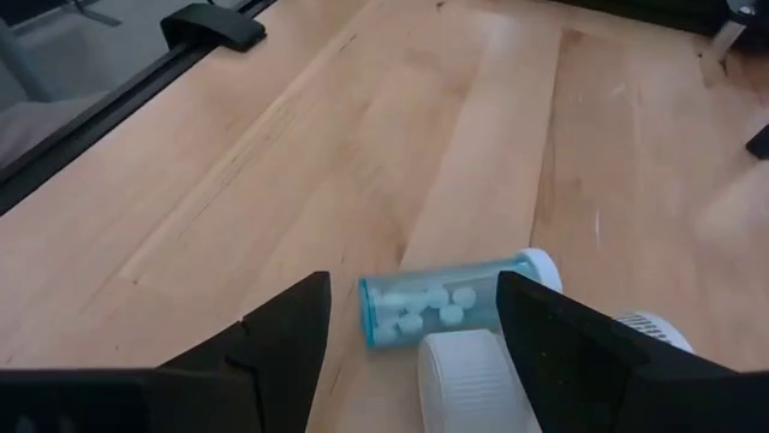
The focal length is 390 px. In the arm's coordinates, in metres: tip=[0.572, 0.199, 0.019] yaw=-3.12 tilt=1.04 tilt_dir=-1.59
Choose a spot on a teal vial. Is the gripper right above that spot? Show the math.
Teal vial: pixel (443, 304)
Where the gripper would land: (413, 302)
Offset right in the image ≈ 0.009 m
Offset up in the image ≈ 0.000 m
Image right, in the arm's axes = (cos(yaw), sin(yaw)) = (cos(-3.12), sin(-3.12)) = (-1.000, -0.022)
Image up, in the arm's axes = (-sin(yaw), cos(yaw)) = (0.022, -1.000)
Move = offset right × image right + offset up × image up = 0.009 × (-1.000, -0.022) + 0.000 × (0.022, -1.000) = (-0.009, 0.000) m
New position = tip + move = (0.572, 0.199) + (-0.009, 0.000) = (0.563, 0.199) m
Distance to move = √((-0.009)² + 0.000²) = 0.009 m
Lined up (within 0.02 m)? 0.009 < 0.02, so yes
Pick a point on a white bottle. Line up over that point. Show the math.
White bottle: pixel (472, 384)
Where the gripper would land: (413, 302)
Offset right in the image ≈ 0.012 m
Offset up in the image ≈ -0.025 m
Image right, in the arm's axes = (cos(yaw), sin(yaw)) = (cos(-3.12), sin(-3.12)) = (-1.000, -0.022)
Image up, in the arm's axes = (-sin(yaw), cos(yaw)) = (0.022, -1.000)
Move = offset right × image right + offset up × image up = 0.012 × (-1.000, -0.022) + (-0.025) × (0.022, -1.000) = (-0.013, 0.025) m
New position = tip + move = (0.572, 0.199) + (-0.013, 0.025) = (0.559, 0.224) m
Distance to move = √((-0.013)² + 0.025²) = 0.028 m
Lined up to begin with (within 0.02 m)? 0.028 ≥ 0.02, so no
